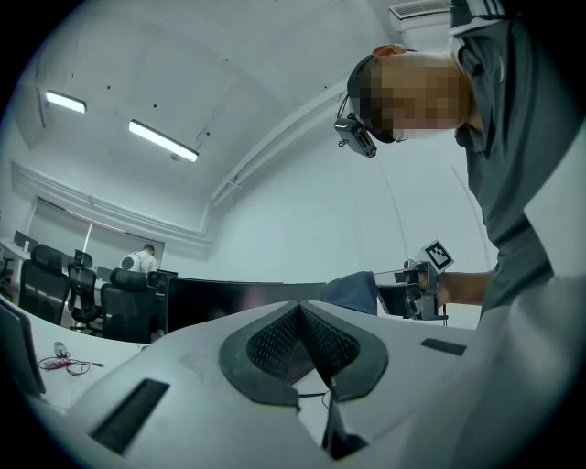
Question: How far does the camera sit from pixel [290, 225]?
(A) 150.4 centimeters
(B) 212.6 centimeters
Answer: (A) 150.4 centimeters

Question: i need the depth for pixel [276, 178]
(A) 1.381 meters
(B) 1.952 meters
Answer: (B) 1.952 meters

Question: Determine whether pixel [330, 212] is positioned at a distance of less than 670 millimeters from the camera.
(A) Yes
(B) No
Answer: (B) No

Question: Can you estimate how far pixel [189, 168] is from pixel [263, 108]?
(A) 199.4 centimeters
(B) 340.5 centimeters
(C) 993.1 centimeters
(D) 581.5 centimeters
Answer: (A) 199.4 centimeters

